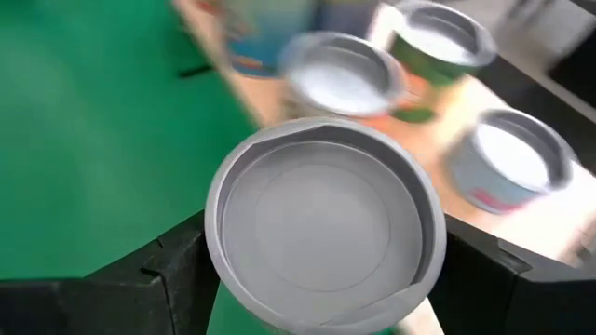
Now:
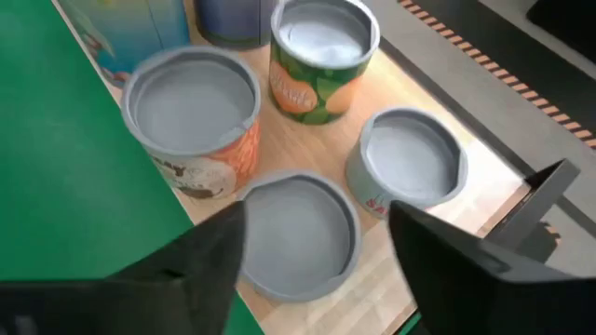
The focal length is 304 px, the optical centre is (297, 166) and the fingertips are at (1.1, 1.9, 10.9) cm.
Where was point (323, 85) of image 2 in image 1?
[438, 79]
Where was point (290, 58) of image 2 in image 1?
[414, 51]
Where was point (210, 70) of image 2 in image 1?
[350, 57]
